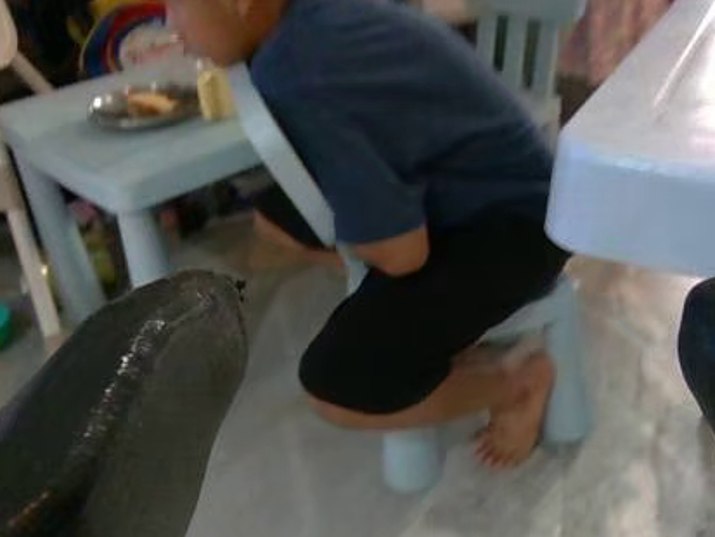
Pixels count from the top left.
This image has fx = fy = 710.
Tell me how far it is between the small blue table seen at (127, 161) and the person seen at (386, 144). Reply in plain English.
Estimated: 40.1 cm.

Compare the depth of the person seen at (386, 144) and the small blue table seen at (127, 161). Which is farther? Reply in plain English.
It would be the small blue table.

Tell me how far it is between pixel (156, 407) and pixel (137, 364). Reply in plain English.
My estimate is 0.5 cm.

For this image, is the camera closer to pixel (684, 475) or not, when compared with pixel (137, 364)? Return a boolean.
false

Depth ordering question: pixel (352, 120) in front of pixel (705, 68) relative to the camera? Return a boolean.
false

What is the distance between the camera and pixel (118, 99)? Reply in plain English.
It's 116.3 cm away.

